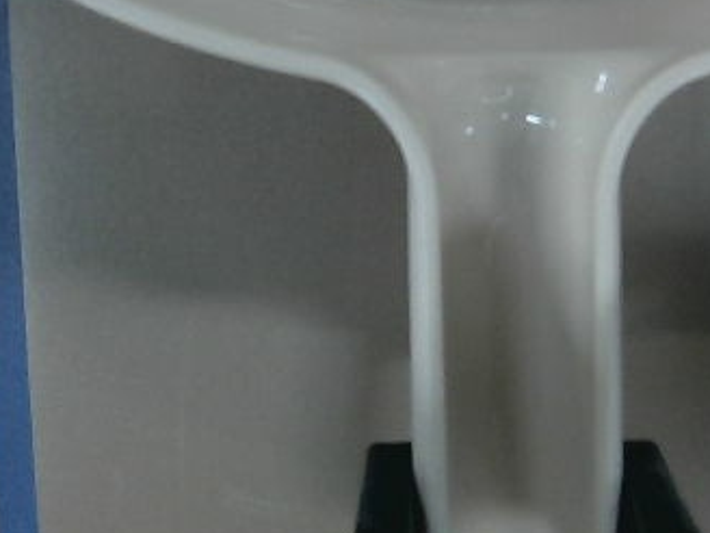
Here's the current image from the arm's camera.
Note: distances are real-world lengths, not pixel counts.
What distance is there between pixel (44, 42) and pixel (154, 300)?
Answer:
0.06 metres
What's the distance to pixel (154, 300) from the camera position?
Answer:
0.22 metres
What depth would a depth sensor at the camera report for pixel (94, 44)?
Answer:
0.21 metres
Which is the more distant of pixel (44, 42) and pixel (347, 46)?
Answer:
pixel (44, 42)
